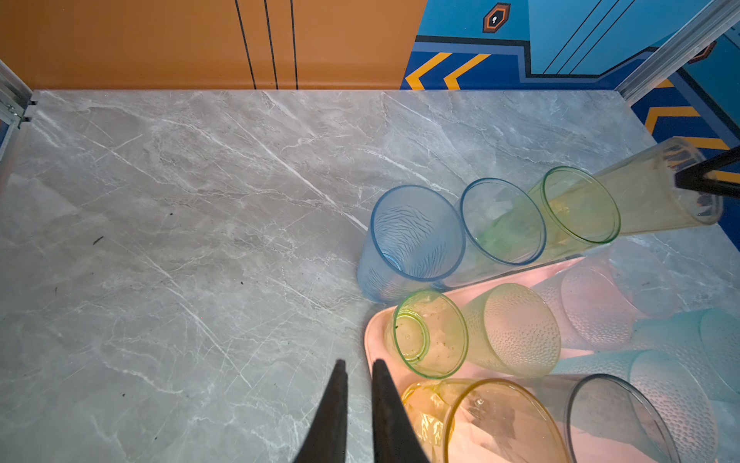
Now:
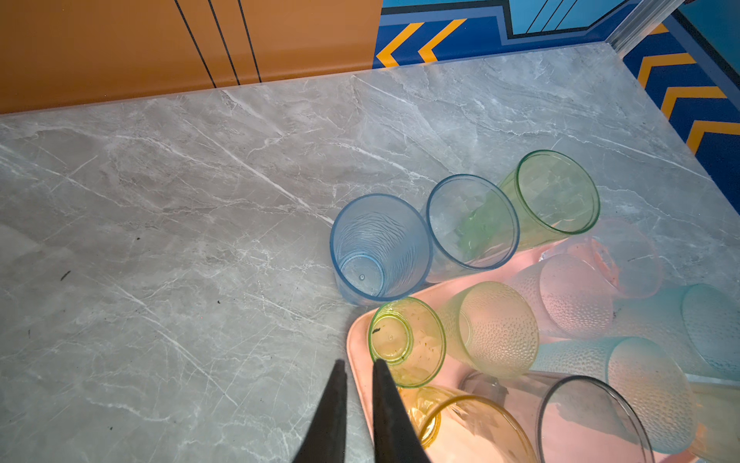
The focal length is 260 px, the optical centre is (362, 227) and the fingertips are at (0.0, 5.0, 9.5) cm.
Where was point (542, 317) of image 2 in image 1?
[563, 325]
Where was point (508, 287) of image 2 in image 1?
[531, 291]
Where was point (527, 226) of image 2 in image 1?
[553, 231]
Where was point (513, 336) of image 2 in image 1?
[537, 335]
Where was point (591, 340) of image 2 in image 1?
[611, 351]
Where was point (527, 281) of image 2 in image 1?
[548, 289]
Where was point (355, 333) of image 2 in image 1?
[373, 328]
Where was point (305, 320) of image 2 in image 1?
[324, 310]
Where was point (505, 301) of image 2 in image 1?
[528, 303]
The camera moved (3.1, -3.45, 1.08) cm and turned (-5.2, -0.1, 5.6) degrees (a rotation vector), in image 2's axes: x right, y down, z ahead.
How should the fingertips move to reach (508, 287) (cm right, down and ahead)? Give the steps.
Match in image 1: (531, 291)
Lens distortion: small
With the camera's turn undone = (531, 291) rotated by (5.2, 0.1, -5.6) degrees = (533, 250)
Shift in y = 250 - 287 = -37 px
Pixels from centre = 250 - 227 = 23 px
Depth = (focal length * move down - pixels from centre * move ahead) / shift = (260 * (-3.45) - 23 * 1.08) / (-37) = (-897 - 24.84) / (-37) = -921.84 / (-37) = 24.9 cm
Right of the camera ~ 14.0 cm
Down from the camera ~ 5.4 cm
Offset = (right, down, depth) - fingertips = (14.0, 5.4, 24.9) - (0.0, 5.0, 9.5) = (14.0, 0.4, 15.4) cm
Between the fingers? no
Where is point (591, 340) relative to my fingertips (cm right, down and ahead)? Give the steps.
Match in image 1: (611, 351)
Lens distortion: small
With the camera's turn undone = (611, 351) rotated by (5.2, 0.1, -5.6) degrees = (613, 300)
Shift in y = 300 - 340 = -40 px
Pixels from centre = 300 - 227 = 73 px
Depth = (focal length * move down - pixels from centre * move ahead) / shift = (260 * (-3.45) - 73 * 1.08) / (-40) = (-897 - 78.84) / (-40) = -975.84 / (-40) = 24.4 cm
Right of the camera ~ 21.7 cm
Down from the camera ~ 10.0 cm
Offset = (right, down, depth) - fingertips = (21.7, 10.0, 24.4) - (0.0, 5.0, 9.5) = (21.7, 5.0, 14.9) cm
Between the fingers? no
